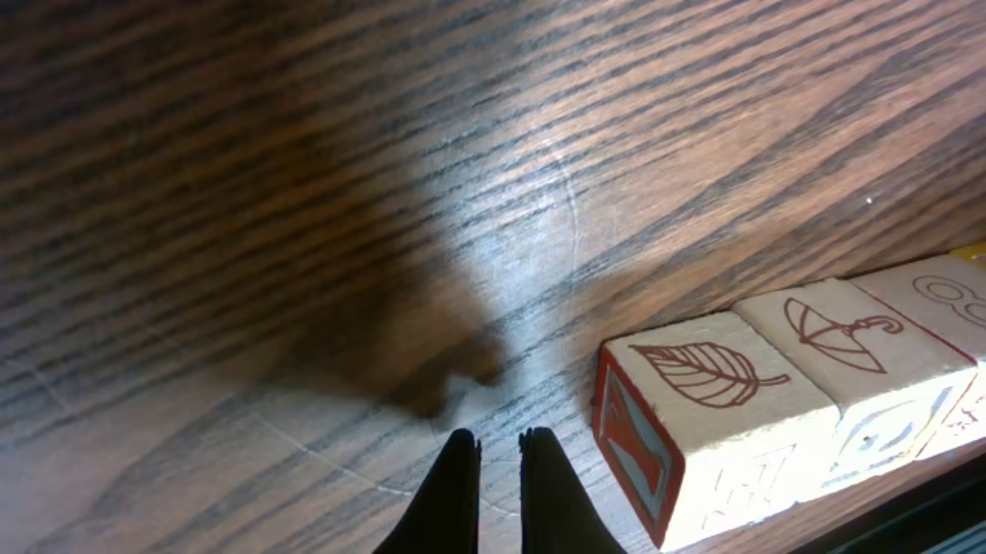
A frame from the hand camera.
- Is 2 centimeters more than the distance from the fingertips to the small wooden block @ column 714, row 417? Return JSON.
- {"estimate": false}
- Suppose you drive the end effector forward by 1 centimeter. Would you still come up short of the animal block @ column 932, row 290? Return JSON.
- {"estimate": true}
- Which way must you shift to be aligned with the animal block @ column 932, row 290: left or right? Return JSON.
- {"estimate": "right"}
